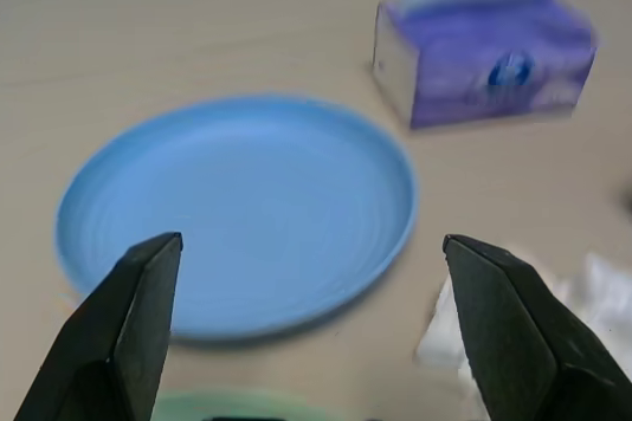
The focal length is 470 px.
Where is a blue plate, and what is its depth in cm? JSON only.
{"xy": [288, 195], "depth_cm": 26.4}
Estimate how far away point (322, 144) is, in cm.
29.0
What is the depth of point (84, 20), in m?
0.56
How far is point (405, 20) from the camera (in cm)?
30.2
